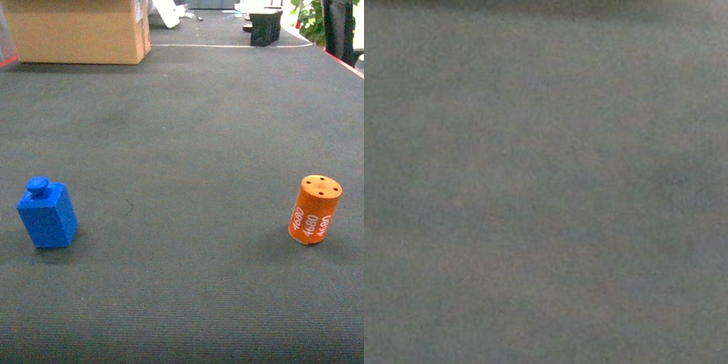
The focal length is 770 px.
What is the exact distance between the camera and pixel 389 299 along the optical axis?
44.2 centimetres

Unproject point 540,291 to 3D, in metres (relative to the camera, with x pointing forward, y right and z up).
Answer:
(0.455, -0.004, -0.066)

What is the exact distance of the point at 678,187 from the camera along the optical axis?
577 millimetres

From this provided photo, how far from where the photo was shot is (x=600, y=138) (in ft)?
2.12

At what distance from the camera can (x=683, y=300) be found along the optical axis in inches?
17.79

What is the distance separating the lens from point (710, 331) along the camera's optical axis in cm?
42.9

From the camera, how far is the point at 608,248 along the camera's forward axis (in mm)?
500

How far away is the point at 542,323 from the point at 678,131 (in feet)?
0.96

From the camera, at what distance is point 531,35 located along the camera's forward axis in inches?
34.29

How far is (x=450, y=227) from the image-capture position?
0.52 meters

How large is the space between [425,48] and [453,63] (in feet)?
0.18

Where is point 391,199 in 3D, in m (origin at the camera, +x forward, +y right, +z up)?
(0.546, -0.111, -0.013)

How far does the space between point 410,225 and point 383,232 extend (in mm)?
19

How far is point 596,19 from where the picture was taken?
0.93 m

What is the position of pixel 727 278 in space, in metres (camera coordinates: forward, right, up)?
(0.476, 0.113, -0.061)
